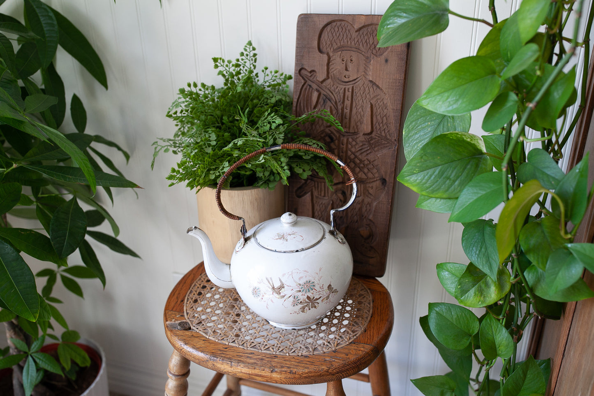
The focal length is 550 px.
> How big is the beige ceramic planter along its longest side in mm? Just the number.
148
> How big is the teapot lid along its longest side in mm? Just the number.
104
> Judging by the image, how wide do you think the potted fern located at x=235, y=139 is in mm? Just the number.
350
